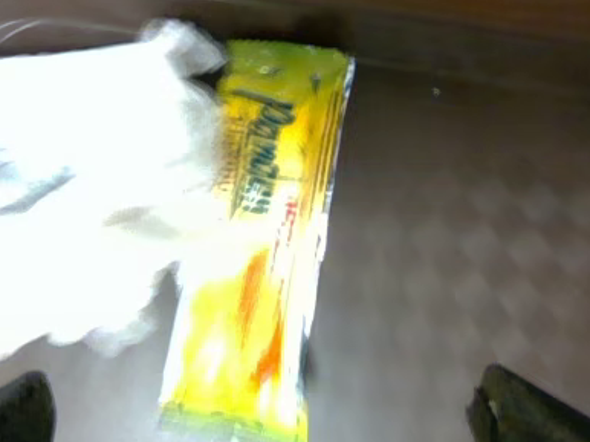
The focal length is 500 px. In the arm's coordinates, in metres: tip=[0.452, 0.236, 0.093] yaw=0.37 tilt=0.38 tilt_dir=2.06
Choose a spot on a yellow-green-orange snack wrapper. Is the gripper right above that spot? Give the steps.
Yellow-green-orange snack wrapper: pixel (248, 279)
Going straight down, the gripper lands at: (266, 322)
Offset right in the image ≈ -0.006 m
Offset up in the image ≈ 0.015 m
Image right, in the arm's axes = (cos(yaw), sin(yaw)) = (cos(0.37), sin(0.37)) = (0.932, 0.362)
Image up, in the arm's axes = (-sin(yaw), cos(yaw)) = (-0.362, 0.932)
Move = offset right × image right + offset up × image up = -0.006 × (0.932, 0.362) + 0.015 × (-0.362, 0.932) = (-0.011, 0.012) m
Goal = tip + move = (0.452, 0.236) + (-0.011, 0.012) = (0.441, 0.248) m
Distance to move = √((-0.011)² + 0.012²) = 0.016 m
Lined up (within 0.02 m)? 0.016 < 0.02, so yes
